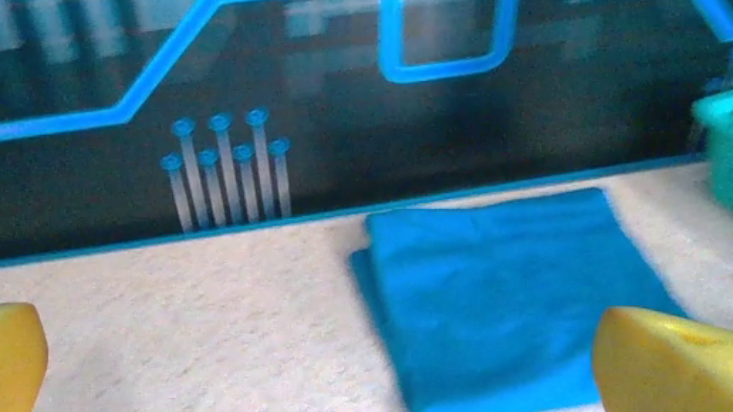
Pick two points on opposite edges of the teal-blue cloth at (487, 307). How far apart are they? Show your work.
Real size ≈ 25.2 cm
Edge pixels: (379, 328), (656, 276)
Apparent size = √((656 - 379)² + (328 - 276)²) = 282 px
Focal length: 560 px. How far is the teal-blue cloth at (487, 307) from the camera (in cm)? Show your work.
Depth = focal length × real size / apparent size = 560 × 25.2 / 282 = 50.0 cm
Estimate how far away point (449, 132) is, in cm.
60.2
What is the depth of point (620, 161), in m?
0.664
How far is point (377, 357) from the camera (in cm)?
46.2
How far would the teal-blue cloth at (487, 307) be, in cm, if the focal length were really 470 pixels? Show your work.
Depth = focal length × real size / apparent size = 470 × 25.2 / 282 = 42.0 cm
